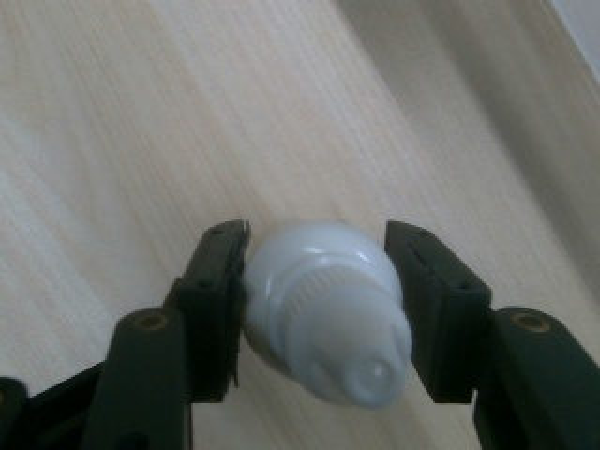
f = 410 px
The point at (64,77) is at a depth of 11.5 cm.
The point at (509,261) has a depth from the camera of 13.0 cm.
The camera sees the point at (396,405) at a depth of 12.7 cm.
